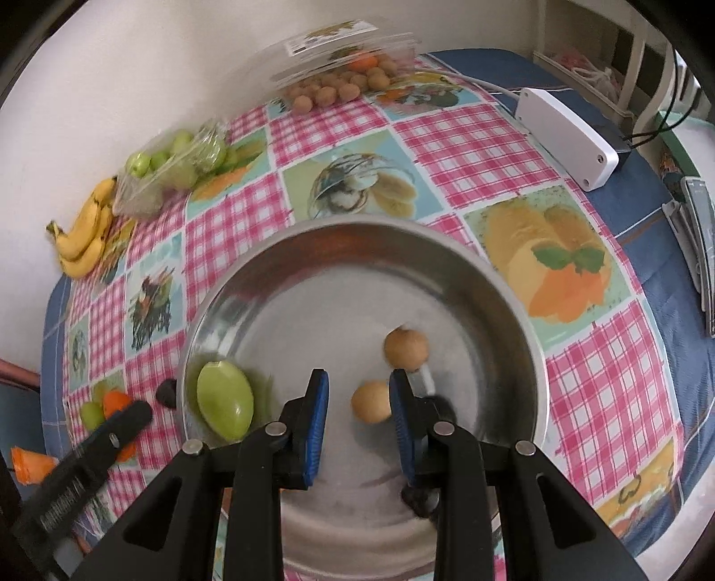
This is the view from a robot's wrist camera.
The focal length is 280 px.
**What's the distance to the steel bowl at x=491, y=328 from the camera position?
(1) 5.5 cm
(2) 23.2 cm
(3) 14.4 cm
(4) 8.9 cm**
3

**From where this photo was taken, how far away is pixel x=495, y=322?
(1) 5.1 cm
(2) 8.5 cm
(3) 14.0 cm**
3

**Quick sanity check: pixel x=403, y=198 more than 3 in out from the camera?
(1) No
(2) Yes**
2

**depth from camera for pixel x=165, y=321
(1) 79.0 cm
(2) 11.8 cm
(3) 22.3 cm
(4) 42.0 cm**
3

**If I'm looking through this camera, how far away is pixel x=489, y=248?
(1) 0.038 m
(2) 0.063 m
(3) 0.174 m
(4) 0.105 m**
3

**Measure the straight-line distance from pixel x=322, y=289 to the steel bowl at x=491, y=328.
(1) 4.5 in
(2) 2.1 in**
1

